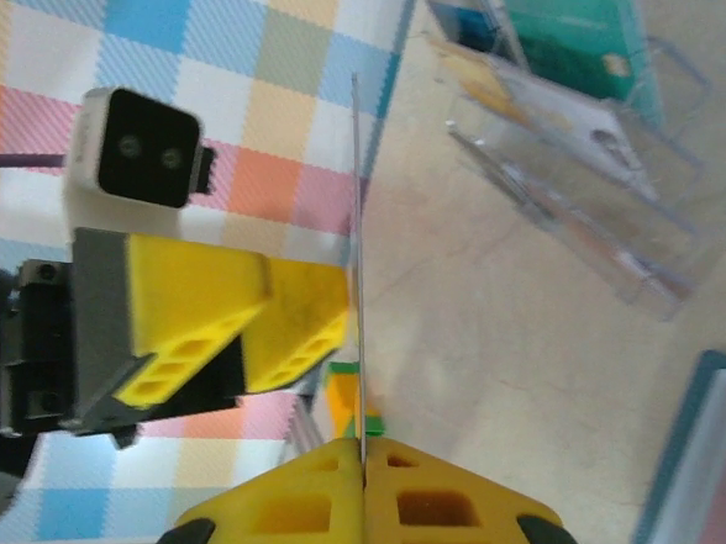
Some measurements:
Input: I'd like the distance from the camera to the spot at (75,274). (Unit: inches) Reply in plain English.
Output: Maybe 5.6 in.
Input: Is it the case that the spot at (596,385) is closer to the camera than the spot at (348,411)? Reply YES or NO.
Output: YES
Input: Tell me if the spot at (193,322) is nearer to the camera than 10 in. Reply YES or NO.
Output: YES
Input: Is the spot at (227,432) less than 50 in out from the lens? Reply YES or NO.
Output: YES
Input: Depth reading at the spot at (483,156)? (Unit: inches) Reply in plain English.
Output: 12.7 in or so.
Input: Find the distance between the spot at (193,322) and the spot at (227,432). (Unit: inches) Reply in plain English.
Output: Looks like 26.7 in.
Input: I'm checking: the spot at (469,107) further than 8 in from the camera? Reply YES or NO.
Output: YES
